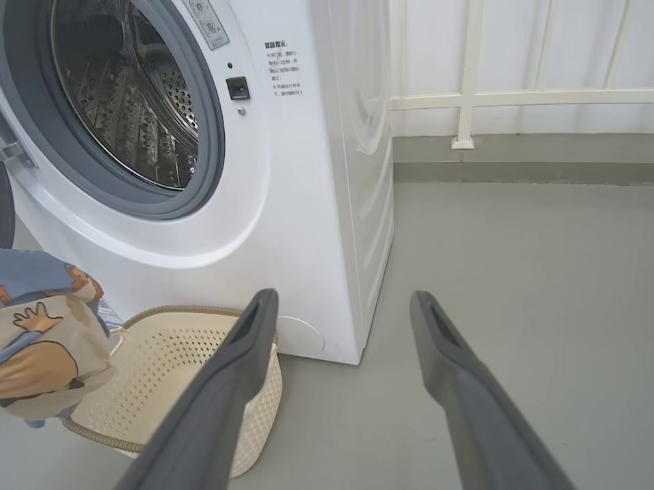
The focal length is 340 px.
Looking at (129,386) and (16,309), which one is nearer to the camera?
(16,309)

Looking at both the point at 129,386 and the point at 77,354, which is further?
the point at 129,386

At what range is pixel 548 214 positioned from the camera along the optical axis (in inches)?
31.53

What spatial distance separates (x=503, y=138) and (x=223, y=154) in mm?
979

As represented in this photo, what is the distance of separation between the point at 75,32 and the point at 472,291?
2.589ft

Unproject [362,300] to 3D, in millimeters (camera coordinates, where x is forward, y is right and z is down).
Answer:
(522, 56, 88)

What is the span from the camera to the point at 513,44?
867 millimetres

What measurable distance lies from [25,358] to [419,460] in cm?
44.2

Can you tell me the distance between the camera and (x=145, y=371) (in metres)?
0.57

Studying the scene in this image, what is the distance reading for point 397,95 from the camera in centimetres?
99.6

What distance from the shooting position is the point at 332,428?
483mm

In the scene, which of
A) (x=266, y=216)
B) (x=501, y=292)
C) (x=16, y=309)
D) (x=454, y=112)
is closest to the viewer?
(x=16, y=309)

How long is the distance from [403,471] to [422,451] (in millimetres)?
35

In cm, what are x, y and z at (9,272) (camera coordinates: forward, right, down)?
(27.4, -26.7, 2.3)

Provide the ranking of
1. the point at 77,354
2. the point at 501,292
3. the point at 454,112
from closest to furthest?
the point at 77,354 < the point at 501,292 < the point at 454,112

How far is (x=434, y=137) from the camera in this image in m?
1.10

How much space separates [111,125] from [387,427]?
653 millimetres

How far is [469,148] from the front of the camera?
1003 mm

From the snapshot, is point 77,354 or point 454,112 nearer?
point 77,354

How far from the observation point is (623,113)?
3.051 ft

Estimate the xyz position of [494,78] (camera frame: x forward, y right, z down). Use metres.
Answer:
(0.924, 0.475, -0.472)

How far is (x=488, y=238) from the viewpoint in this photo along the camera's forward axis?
76.8 cm

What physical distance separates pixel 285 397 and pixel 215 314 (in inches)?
6.88
